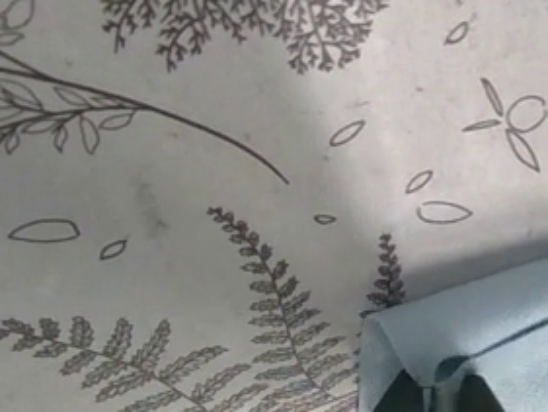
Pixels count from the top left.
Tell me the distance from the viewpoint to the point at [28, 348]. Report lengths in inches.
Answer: Around 5.2 in.
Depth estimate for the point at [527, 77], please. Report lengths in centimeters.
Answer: The point at [527, 77] sits about 12.6 cm away.
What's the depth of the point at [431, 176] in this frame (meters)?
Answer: Looks like 0.132 m.
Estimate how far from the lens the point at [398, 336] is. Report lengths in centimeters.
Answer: Around 14.1 cm.
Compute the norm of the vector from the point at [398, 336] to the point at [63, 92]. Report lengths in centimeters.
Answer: About 6.5 cm, straight-line.
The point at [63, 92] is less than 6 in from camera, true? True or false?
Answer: True.
